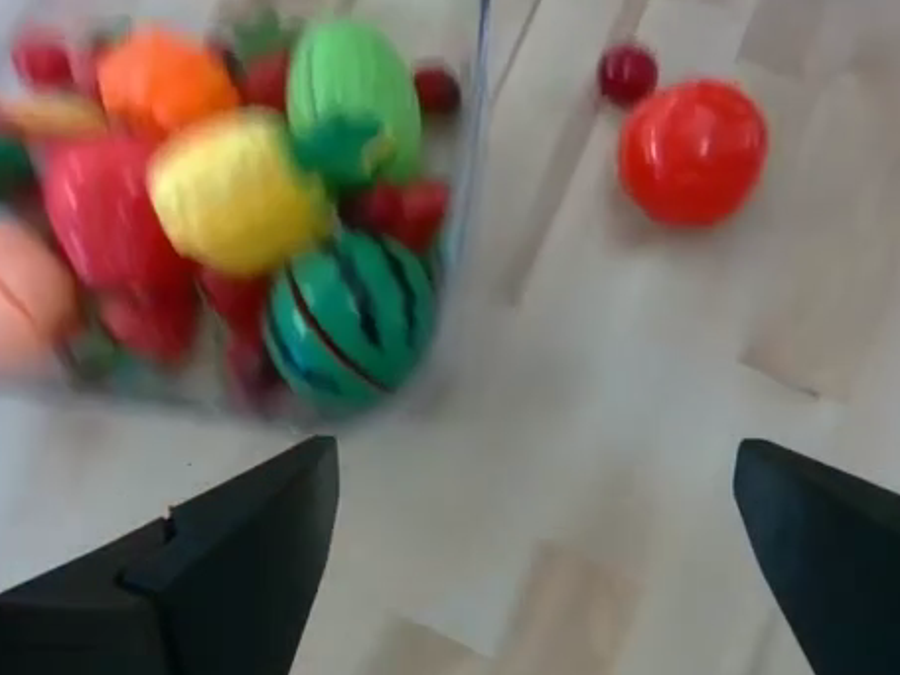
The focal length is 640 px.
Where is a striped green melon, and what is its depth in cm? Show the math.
Pixel: (350, 316)
Opposite edges: (275, 364), (431, 275)
Apparent size = √((431 − 275)² + (364 − 275)²) = 180 px
Physical size ≈ 6.0 cm
Depth = focal length × physical size ÷ apparent size = 640 × 6.0 ÷ 180 = 21.3 cm
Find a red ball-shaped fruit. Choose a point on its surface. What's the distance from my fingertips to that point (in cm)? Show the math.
Where the fingertips would meet: at (540, 466), depth ≈ 11.0 cm
Red ball-shaped fruit: at (693, 133), depth ≈ 22.3 cm
Ahead = object depth − fingertip depth = 22.3 − 11.0 = 11.3 cm
Right of the fingertips ≈ 6.4 cm
Down from the fingertips ≈ -9.6 cm
Distance = √(ahead² + right² + down²) = √(11.3² + 6.4² + (-9.6)²) = 16.1 cm
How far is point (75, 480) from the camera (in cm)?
26.5
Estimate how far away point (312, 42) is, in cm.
23.9
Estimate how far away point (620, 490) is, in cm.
24.7
